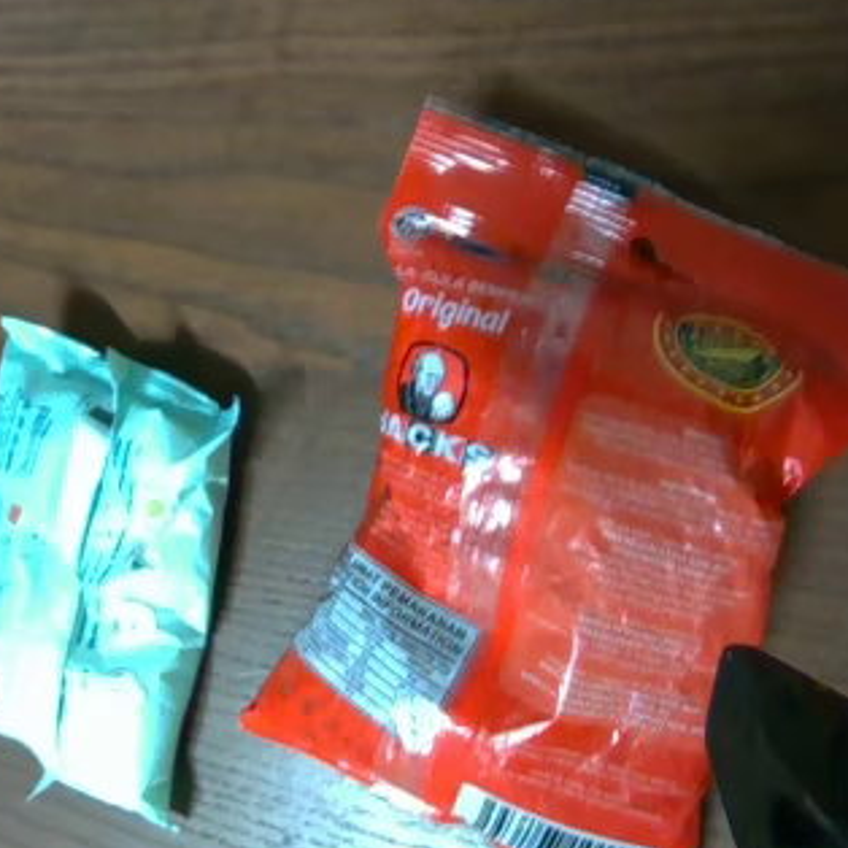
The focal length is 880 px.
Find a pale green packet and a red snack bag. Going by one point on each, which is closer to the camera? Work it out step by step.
Pale green packet: at (109, 438), depth ~ 22.7 cm
Red snack bag: at (644, 365), depth ~ 17.1 cm
Depths: 17.1 < 22.7
Closer: red snack bag
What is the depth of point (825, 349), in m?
0.18
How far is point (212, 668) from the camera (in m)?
0.24
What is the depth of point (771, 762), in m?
0.08
